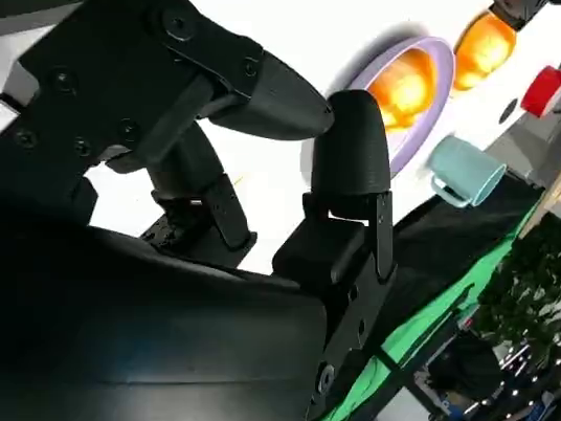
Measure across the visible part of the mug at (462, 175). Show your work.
Physical size ≈ 10.9 cm
Endpoints: (431, 156), (490, 192)
Size in the image = sqrt((490 - 431)^2 + (192 - 156)^2) = 69 px
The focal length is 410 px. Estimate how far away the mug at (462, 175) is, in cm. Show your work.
Depth = focal length * physical size / size in the image = 410 * 10.9 / 69 = 64.8 cm
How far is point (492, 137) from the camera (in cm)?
83.2
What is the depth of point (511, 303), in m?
3.96
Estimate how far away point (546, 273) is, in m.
3.89
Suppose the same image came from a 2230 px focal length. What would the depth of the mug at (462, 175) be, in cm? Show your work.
Depth = focal length * physical size / size in the image = 2230 * 10.9 / 69 = 352.3 cm
